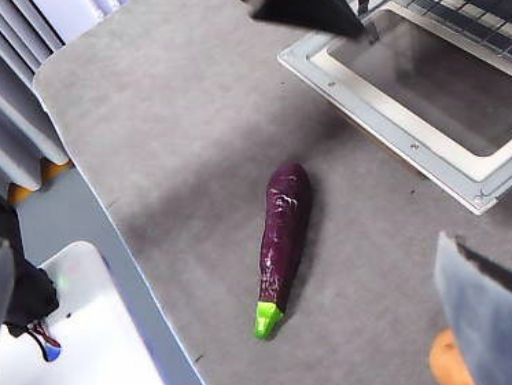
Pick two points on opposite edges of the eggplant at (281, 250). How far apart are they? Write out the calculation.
True size ≈ 4.0 cm
Opposite edges: (260, 248), (302, 253)
Size in pixels = √((302 - 260)² + (253 - 248)²) = 42 px
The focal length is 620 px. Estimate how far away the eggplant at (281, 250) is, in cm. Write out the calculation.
Distance = focal length · true size / size in pixels = 620 · 4.0 / 42 = 59.0 cm
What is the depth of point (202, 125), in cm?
72.7
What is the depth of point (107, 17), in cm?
93.2
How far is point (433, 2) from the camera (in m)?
0.663
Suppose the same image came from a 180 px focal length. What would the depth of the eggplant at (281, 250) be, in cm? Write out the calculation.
Distance = focal length · true size / size in pixels = 180 · 4.0 / 42 = 17.1 cm
